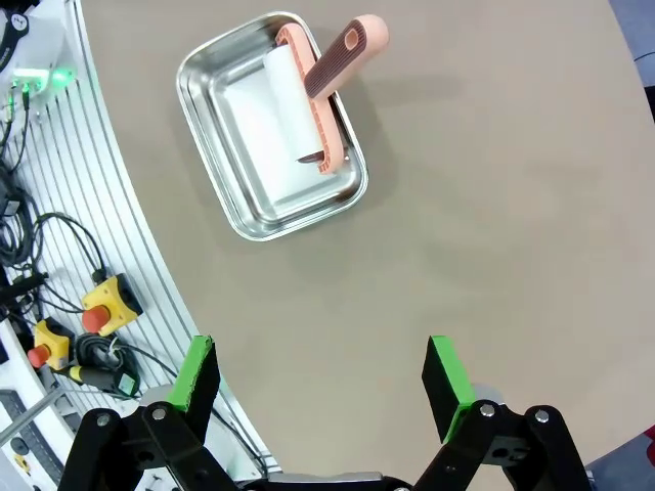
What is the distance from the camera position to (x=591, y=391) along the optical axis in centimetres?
37.8

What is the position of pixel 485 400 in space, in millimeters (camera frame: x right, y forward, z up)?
(46, 95, -43)

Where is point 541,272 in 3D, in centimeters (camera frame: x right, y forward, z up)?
(23.0, 35.2, -2.2)

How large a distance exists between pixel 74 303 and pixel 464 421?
0.742 meters

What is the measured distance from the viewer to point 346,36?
0.191 metres

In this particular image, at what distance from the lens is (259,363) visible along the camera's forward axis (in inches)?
16.12

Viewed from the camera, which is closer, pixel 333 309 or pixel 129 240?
pixel 333 309

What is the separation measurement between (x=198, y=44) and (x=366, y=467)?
1.811 ft

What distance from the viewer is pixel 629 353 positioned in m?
0.361

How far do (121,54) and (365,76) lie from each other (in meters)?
0.286

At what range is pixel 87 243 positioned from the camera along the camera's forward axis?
0.566 m

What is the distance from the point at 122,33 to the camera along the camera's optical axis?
33.6 centimetres

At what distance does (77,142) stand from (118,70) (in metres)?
0.265

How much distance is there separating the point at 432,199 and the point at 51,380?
891 millimetres

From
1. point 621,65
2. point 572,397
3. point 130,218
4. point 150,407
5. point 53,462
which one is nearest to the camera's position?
point 150,407

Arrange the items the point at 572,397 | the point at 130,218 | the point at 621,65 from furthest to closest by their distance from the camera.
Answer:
the point at 130,218 > the point at 572,397 > the point at 621,65

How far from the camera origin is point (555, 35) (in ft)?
0.960

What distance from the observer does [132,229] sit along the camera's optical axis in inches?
21.70

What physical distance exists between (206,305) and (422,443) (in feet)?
1.032

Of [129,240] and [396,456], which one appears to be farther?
[129,240]

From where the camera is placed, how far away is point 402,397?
0.401 metres

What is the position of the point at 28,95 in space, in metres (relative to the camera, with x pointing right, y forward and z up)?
(-0.546, 0.467, 0.284)
